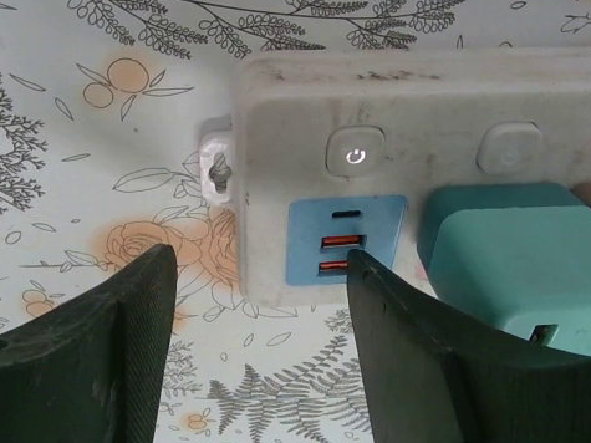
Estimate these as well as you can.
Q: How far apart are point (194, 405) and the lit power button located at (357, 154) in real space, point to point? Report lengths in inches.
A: roughly 6.8 inches
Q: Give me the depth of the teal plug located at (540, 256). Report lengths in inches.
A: roughly 4.6 inches
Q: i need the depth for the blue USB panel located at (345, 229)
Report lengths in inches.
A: roughly 5.7 inches
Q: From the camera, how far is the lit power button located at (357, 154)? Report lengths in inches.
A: roughly 5.1 inches
